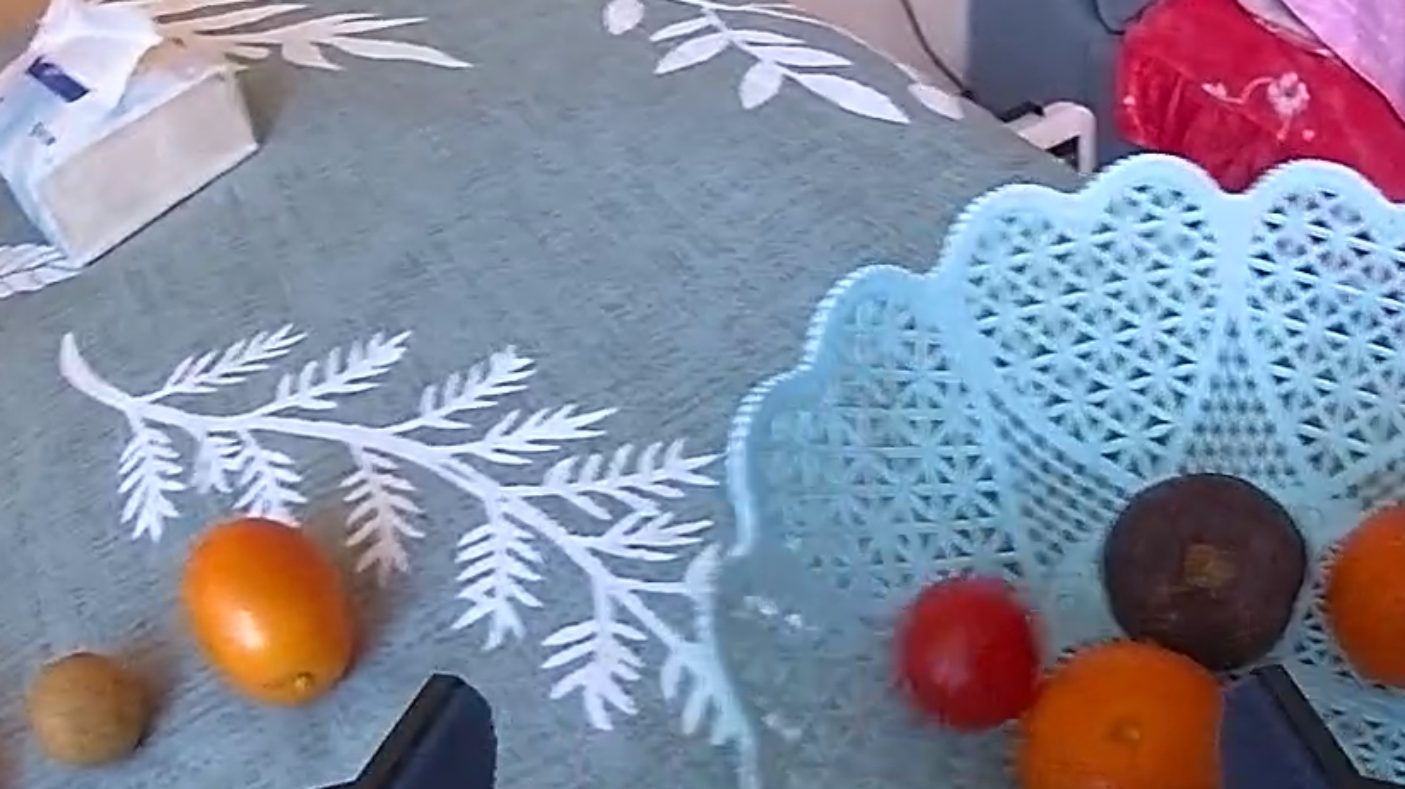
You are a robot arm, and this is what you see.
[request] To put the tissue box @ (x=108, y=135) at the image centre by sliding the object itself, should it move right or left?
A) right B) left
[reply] A
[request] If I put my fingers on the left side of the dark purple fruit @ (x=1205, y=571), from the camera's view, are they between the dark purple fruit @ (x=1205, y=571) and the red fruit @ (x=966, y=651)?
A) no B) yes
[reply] B
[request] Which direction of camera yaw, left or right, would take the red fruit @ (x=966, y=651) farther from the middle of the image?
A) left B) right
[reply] A
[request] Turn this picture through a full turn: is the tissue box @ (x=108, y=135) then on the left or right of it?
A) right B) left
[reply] B
